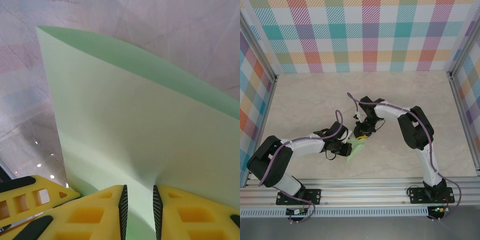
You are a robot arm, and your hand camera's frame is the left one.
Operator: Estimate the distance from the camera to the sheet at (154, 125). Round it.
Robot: Its depth is about 3 in.
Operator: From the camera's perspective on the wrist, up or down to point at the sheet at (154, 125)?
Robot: That's a move up.
